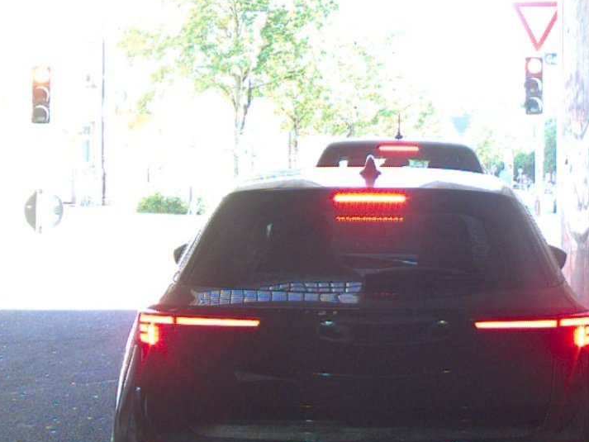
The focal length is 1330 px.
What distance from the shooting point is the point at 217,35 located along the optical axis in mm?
60838

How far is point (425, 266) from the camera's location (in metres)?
4.35

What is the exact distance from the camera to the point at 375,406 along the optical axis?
4306 mm

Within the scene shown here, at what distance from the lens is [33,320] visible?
14.2m

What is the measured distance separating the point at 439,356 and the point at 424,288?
242 mm

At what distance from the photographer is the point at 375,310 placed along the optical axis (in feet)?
14.2

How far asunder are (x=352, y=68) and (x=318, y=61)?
10.4 m

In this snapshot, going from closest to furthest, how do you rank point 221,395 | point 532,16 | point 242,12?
1. point 221,395
2. point 532,16
3. point 242,12

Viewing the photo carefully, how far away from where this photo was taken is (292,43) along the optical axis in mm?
56432

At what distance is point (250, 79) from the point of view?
2366 inches

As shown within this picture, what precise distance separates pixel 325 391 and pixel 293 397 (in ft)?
0.34

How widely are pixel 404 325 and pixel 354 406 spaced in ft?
0.99

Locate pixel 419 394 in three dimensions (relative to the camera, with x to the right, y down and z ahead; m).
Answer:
(0.40, 0.53, 4.24)

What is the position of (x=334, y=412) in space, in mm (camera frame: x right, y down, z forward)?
(129, 587, 4319)

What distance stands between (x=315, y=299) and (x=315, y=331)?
155 millimetres

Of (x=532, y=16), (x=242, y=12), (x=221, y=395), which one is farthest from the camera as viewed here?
(x=242, y=12)

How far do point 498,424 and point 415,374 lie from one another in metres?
0.31

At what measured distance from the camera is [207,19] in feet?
177

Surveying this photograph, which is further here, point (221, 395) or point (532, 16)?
point (532, 16)

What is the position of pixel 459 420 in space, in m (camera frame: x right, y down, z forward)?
(0.53, 0.61, 4.27)

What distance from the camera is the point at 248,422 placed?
14.4 feet
